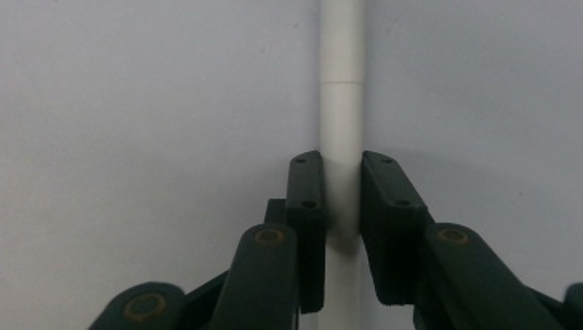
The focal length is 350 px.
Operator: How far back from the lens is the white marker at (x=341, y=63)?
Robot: 8 cm or so.
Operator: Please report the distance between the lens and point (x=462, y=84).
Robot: The depth is 10 cm.
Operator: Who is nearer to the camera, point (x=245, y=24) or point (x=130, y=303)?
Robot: Should be point (x=130, y=303).
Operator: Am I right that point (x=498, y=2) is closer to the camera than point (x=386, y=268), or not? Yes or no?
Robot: No
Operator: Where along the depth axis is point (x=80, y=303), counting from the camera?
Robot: 11 cm or so.
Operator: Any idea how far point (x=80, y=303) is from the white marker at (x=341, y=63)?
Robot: Close to 11 cm.
